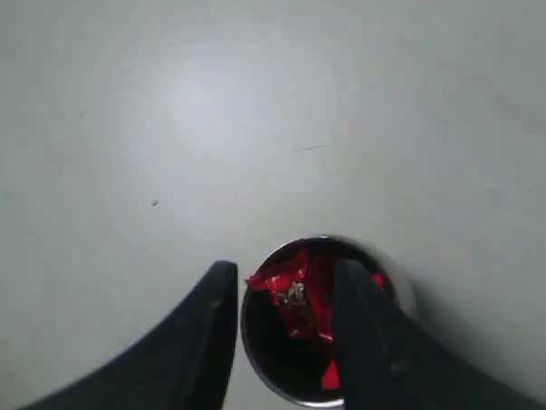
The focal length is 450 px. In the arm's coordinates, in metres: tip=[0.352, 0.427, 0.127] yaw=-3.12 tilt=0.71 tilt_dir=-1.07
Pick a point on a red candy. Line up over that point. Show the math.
Red candy: at (295, 294)
Where the gripper would land: (374, 293)
Offset right in the image ≈ -0.020 m
Offset up in the image ≈ -0.001 m
Image right, in the arm's axes = (cos(yaw), sin(yaw)) = (cos(-3.12), sin(-3.12)) = (-1.000, -0.022)
Image up, in the arm's axes = (-sin(yaw), cos(yaw)) = (0.022, -1.000)
Move = offset right × image right + offset up × image up = -0.020 × (-1.000, -0.022) + (-0.001) × (0.022, -1.000) = (0.020, 0.001) m
Target = tip + move = (0.352, 0.427) + (0.020, 0.001) = (0.372, 0.428) m
Length of the move = √(0.020² + 0.001²) = 0.02002 m
Already lined up (within 0.02 m)? 0.02002 ≥ 0.02, so no
